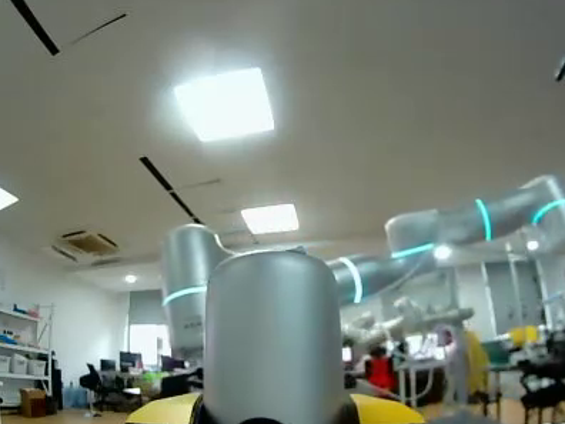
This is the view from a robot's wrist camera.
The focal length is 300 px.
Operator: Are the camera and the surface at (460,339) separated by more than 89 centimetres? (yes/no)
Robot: Yes.
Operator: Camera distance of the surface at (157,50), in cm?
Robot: Maybe 159.8 centimetres.
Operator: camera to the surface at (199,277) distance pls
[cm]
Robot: About 38.0 centimetres from the camera.
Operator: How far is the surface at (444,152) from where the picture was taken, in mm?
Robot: 2597 millimetres.
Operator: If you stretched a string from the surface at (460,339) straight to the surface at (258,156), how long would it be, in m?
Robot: Roughly 2.223 metres.
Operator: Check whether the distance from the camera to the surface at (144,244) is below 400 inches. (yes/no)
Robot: Yes.
